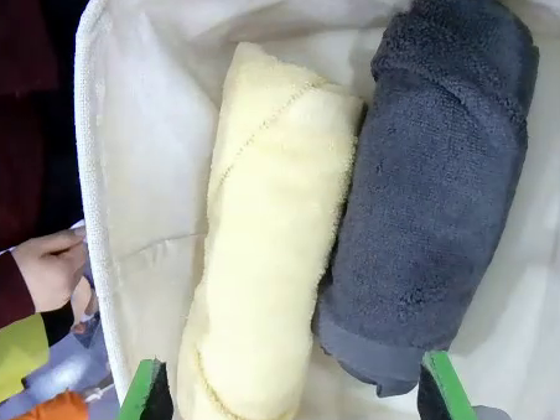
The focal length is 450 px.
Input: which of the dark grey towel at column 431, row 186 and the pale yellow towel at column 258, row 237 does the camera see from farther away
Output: The pale yellow towel
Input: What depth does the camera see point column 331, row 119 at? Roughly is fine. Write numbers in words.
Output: Eight inches
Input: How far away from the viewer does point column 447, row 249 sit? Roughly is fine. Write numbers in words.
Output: Seven inches
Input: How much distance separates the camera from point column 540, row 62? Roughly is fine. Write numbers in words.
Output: Eight inches
